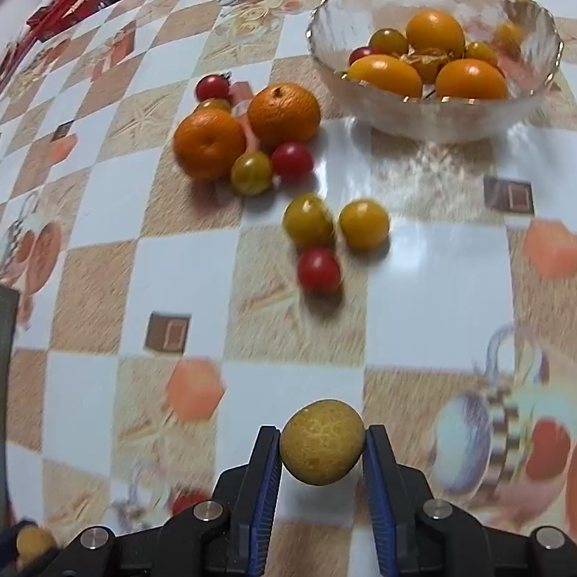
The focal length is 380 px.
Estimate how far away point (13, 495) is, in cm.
18.4
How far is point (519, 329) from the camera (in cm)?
14.3
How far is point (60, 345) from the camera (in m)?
0.191
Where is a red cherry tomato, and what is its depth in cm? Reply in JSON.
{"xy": [321, 276], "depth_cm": 14.8}
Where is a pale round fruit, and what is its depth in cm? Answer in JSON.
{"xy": [324, 435], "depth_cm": 11.0}
